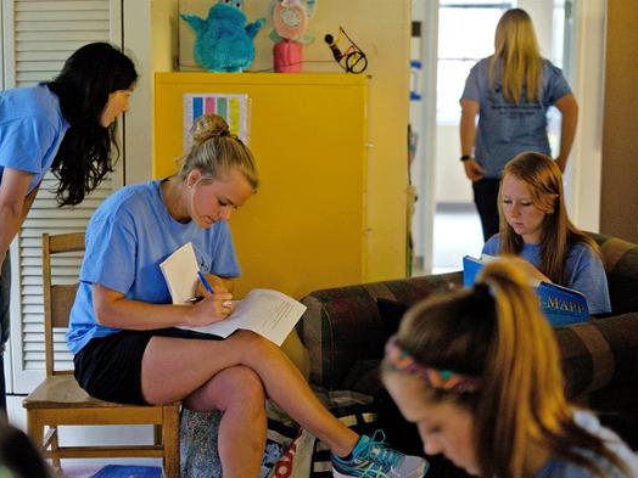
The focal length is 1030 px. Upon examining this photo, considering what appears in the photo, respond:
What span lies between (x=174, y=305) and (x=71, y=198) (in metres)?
0.70

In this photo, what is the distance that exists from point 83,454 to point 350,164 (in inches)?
53.7

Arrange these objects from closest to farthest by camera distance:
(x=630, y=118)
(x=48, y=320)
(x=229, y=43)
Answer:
(x=48, y=320) → (x=229, y=43) → (x=630, y=118)

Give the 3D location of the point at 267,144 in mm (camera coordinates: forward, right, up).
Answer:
(3532, -178, 326)

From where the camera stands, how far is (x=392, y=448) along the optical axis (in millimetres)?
2609

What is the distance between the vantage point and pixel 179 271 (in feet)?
8.38

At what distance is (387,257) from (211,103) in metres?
0.95

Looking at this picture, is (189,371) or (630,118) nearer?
(189,371)

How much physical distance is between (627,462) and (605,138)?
3.60 metres

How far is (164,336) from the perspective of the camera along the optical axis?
2508mm

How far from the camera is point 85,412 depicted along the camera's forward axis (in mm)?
2574

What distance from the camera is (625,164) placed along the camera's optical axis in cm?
473

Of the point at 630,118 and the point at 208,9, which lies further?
the point at 630,118

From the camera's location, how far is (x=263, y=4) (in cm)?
382

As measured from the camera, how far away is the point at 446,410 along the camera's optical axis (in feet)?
4.36

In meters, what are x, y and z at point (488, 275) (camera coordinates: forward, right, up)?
(1.36, 0.22, -0.05)

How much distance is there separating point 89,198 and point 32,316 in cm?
45

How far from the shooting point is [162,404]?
2547 mm

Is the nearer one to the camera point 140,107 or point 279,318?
point 279,318

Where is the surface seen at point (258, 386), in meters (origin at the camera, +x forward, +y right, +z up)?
(2.49, -0.15, -0.36)

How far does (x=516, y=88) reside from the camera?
401 centimetres

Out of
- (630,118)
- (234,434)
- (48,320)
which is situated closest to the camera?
(234,434)

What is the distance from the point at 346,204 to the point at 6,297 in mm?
1190
